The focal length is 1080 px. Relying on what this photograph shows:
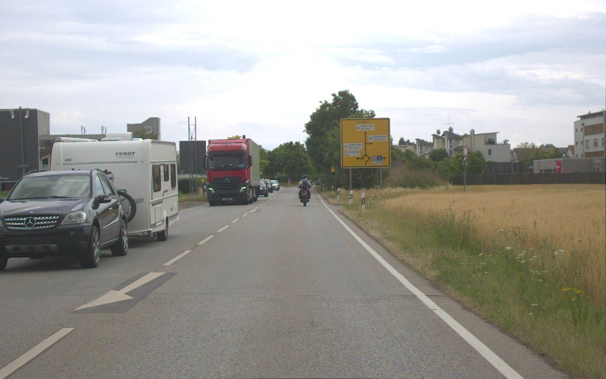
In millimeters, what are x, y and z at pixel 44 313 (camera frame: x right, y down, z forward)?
(-2848, 1410, 12031)

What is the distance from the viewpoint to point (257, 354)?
9316 mm

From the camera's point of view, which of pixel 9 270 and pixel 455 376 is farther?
pixel 9 270

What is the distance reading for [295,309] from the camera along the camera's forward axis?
12.4m

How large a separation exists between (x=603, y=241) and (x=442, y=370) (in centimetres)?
622

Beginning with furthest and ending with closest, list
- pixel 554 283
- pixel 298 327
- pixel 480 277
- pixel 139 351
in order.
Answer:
1. pixel 480 277
2. pixel 554 283
3. pixel 298 327
4. pixel 139 351

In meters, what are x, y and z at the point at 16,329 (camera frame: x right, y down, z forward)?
(-2.82, 1.42, 10.76)

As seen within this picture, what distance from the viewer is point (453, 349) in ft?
31.3

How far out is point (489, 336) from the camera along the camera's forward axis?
10347 mm

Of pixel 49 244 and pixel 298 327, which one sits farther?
pixel 49 244

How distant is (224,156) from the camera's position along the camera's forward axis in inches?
2622

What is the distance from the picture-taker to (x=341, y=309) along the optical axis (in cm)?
1237

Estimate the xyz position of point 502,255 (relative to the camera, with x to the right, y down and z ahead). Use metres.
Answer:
(3.16, 1.09, 16.97)

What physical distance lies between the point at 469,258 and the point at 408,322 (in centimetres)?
523

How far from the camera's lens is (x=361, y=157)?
252 ft

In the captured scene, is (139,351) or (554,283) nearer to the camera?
(139,351)

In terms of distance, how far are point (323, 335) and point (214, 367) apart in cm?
199

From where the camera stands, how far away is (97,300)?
13131 millimetres

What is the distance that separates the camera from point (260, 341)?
9.88 metres

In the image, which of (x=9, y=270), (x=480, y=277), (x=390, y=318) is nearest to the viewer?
(x=390, y=318)

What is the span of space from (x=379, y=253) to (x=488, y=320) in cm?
994

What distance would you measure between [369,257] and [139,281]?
622 centimetres

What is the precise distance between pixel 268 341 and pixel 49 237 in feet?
31.9
